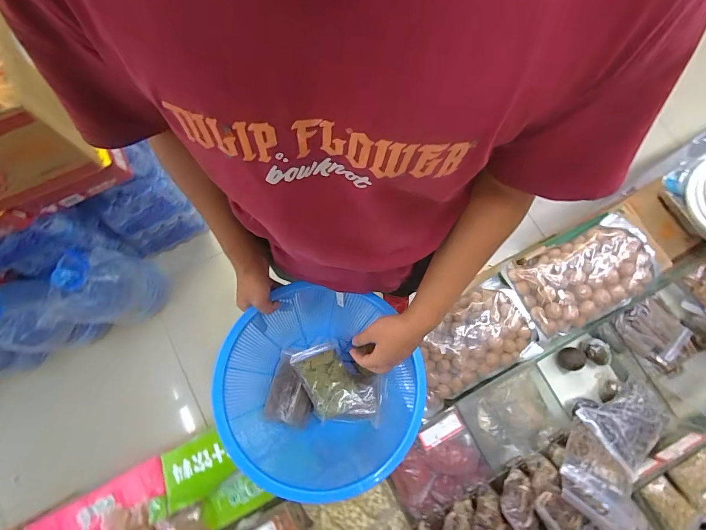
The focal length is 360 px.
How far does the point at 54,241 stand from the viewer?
106.1 centimetres

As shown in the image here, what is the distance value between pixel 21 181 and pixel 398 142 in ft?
3.07

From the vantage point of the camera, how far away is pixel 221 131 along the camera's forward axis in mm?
254

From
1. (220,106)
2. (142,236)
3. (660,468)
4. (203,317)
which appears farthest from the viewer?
(203,317)

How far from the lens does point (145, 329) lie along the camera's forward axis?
2120 mm

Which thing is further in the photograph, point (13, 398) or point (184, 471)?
point (13, 398)

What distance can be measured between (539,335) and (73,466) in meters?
1.93

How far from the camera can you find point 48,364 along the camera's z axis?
151.6 cm

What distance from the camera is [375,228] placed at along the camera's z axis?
39.3cm

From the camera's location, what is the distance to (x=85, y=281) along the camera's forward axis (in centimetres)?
107.3

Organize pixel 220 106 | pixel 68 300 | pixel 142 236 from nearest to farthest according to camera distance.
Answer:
pixel 220 106, pixel 68 300, pixel 142 236

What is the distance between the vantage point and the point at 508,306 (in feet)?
2.71

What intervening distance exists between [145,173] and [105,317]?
522 mm

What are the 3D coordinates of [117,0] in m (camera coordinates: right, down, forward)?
(-0.128, -0.144, 0.197)

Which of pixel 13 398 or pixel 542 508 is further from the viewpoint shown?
pixel 13 398

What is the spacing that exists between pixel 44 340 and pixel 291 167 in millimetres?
1303

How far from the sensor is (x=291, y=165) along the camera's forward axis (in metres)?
0.28

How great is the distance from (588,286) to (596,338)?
147 millimetres

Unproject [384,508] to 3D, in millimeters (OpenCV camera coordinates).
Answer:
(67, 515, 768)

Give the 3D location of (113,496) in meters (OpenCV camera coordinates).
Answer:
(-0.504, 0.488, 0.764)

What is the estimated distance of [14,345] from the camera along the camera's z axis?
1.09 metres

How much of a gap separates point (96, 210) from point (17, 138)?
1.612 feet

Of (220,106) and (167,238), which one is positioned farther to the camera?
(167,238)
